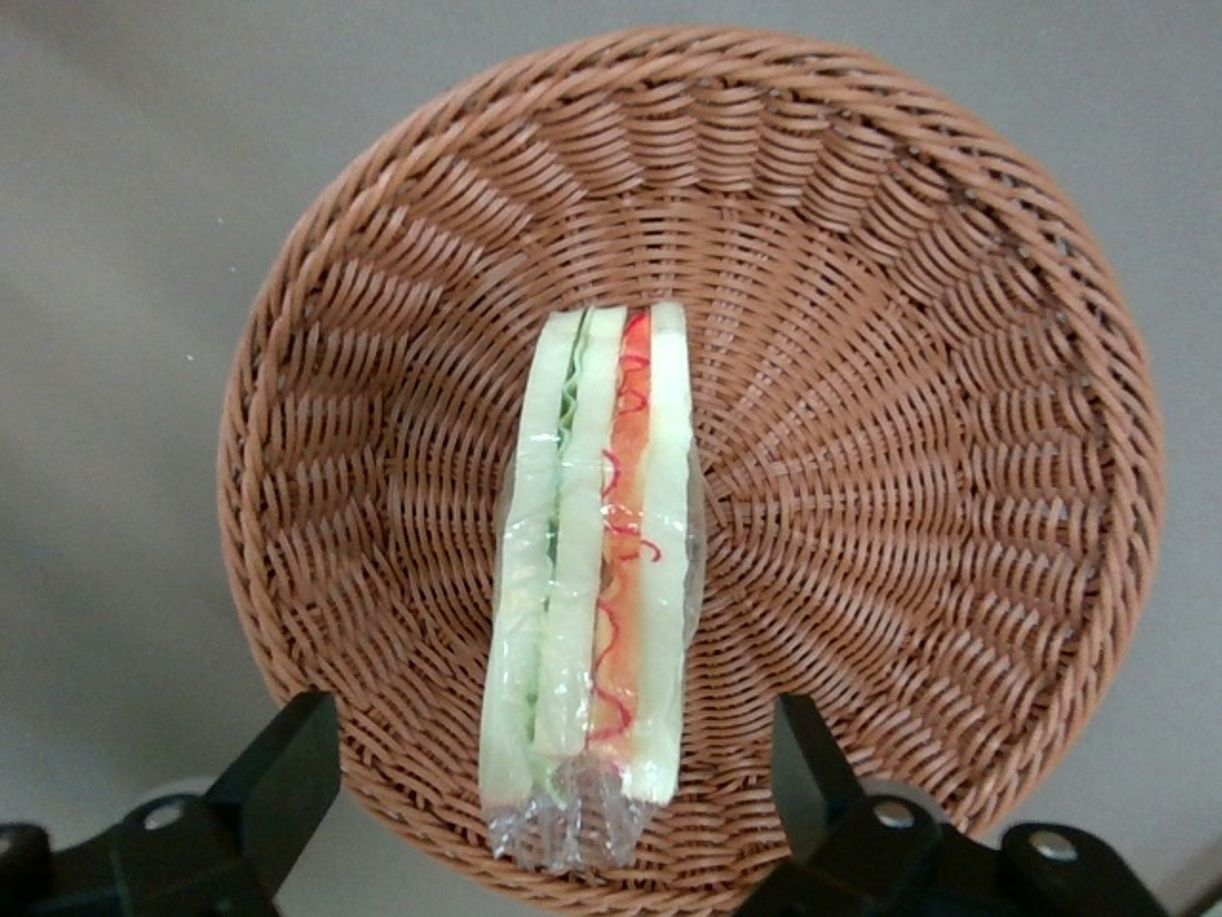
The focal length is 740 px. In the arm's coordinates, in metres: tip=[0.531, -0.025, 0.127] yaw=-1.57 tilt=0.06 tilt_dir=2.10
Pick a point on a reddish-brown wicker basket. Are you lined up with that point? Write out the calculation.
Reddish-brown wicker basket: pixel (898, 383)
Spot straight below the gripper: (568, 673)
Error right in the picture ~ 0.107 m
Error up in the picture ~ 0.061 m
Picture right, in the arm's axes = (cos(yaw), sin(yaw)) = (cos(-1.57), sin(-1.57)) = (0.001, -1.000)
Picture up, in the arm's axes = (-sin(yaw), cos(yaw)) = (1.000, 0.001)
Move = error right * picture right + error up * picture up = 0.107 * (0.001, -1.000) + 0.061 * (1.000, 0.001) = (0.061, -0.107) m
Target = tip + move = (0.531, -0.025) + (0.061, -0.107) = (0.592, -0.132) m
Distance to move = sqrt(0.061**2 + (-0.107)**2) = 0.123 m
Lined up (within 0.02 m)? 0.123 >= 0.02, so no
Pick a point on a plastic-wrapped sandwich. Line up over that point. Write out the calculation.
Plastic-wrapped sandwich: pixel (589, 595)
Spot straight below the gripper: (568, 673)
Error right in the picture ~ 0.004 m
Error up in the picture ~ 0.014 m
Picture right, in the arm's axes = (cos(yaw), sin(yaw)) = (cos(-1.57), sin(-1.57)) = (0.001, -1.000)
Picture up, in the arm's axes = (-sin(yaw), cos(yaw)) = (1.000, 0.001)
Move = error right * picture right + error up * picture up = 0.004 * (0.001, -1.000) + 0.014 * (1.000, 0.001) = (0.014, -0.004) m
Target = tip + move = (0.531, -0.025) + (0.014, -0.004) = (0.545, -0.029) m
Distance to move = sqrt(0.014**2 + (-0.004)**2) = 0.015 m
Lined up before the move (within 0.02 m)? 0.015 < 0.02, so yes
